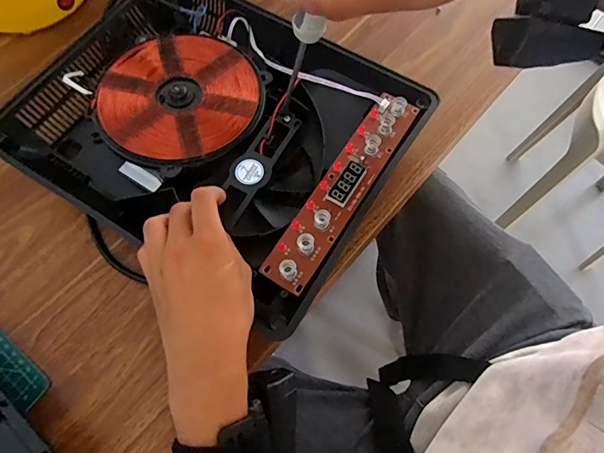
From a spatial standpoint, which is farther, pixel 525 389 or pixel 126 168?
pixel 126 168

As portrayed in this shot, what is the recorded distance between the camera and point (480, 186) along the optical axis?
50.70 inches

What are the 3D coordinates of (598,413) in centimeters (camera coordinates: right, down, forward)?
(19.2, 12.1, 27.6)

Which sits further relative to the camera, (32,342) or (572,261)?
(572,261)

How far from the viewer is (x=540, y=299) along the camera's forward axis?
1.642ft

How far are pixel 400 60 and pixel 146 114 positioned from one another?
28.3 cm

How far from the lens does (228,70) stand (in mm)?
423

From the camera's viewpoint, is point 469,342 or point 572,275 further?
point 572,275

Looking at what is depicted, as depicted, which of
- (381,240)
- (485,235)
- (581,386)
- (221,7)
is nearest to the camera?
(581,386)

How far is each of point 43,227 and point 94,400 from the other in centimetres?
17.3

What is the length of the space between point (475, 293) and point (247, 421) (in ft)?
1.17

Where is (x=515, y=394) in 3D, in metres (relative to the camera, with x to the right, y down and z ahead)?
(0.176, 0.138, 0.351)

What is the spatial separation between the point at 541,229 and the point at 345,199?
3.394ft

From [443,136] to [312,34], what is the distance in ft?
0.66

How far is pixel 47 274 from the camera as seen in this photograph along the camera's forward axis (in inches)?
15.64

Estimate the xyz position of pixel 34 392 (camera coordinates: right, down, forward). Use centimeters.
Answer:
(-21.9, 13.5, 35.4)

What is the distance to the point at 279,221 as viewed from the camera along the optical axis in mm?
382

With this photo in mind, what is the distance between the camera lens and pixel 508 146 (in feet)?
4.01

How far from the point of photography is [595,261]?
1096 mm

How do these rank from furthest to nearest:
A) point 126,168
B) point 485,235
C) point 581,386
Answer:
point 485,235 > point 126,168 > point 581,386

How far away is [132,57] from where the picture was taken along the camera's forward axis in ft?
1.39

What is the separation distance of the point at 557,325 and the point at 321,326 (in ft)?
2.25

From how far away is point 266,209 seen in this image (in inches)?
15.11
